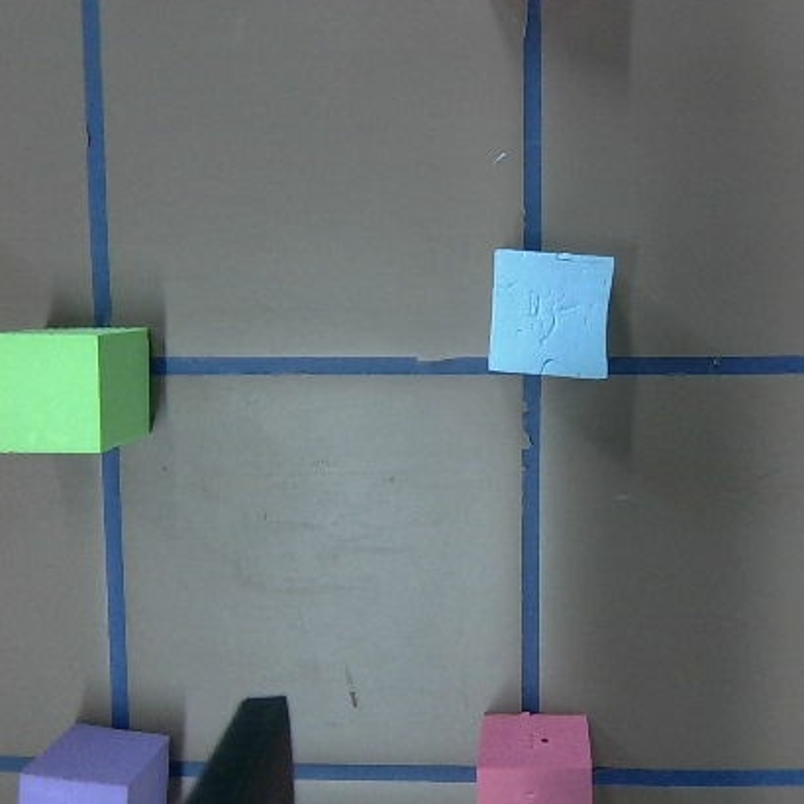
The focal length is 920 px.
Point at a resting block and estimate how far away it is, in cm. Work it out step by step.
Position in the image: (61, 391)
Endpoints: (65, 330), (65, 452)
Apparent size = 452 − 330 = 122 px
Actual size ≈ 6.0 cm
Distance from the camera = focal length × actual size ÷ apparent size = 920 × 6.0 ÷ 122 = 45.2 cm
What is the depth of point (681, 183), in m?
0.490
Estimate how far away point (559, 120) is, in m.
0.488
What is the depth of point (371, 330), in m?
0.507
